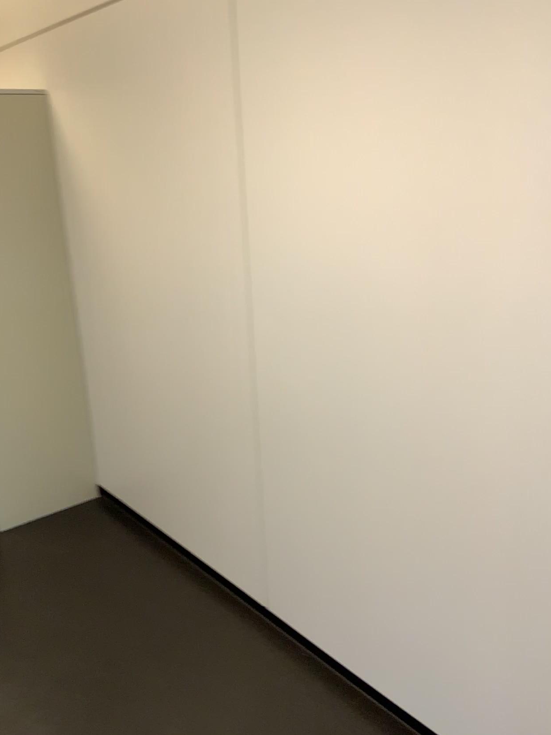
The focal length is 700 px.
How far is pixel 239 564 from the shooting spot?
2.61 meters

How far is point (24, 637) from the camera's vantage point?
249 centimetres

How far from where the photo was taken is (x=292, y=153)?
188 centimetres

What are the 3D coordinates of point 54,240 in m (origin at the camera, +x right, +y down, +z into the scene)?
(-0.99, -0.57, 3.13)

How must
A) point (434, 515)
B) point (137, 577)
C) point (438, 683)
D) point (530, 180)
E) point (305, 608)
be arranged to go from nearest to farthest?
1. point (530, 180)
2. point (434, 515)
3. point (438, 683)
4. point (305, 608)
5. point (137, 577)

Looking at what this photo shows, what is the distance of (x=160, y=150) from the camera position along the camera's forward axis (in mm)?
2401

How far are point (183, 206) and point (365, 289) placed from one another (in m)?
0.86

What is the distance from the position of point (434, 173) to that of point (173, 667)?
69.0 inches

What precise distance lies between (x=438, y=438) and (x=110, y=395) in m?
1.88

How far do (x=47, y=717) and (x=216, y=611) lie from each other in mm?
685

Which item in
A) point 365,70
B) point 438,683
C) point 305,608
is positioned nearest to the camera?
point 365,70

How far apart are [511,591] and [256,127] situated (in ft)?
4.51

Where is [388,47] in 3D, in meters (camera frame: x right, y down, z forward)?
(0.25, -0.71, 1.56)

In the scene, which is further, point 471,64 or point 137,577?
point 137,577

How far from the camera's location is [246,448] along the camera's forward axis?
7.84 ft

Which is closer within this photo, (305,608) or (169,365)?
(305,608)

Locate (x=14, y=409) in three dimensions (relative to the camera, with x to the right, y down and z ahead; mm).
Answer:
(-1183, 188, 3169)

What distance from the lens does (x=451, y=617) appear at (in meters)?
1.80

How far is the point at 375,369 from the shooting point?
5.98ft

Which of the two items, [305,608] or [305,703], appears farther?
[305,608]

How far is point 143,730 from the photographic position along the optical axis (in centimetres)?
208

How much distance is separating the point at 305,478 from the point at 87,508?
168 cm

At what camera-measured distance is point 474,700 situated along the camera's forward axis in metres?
1.80
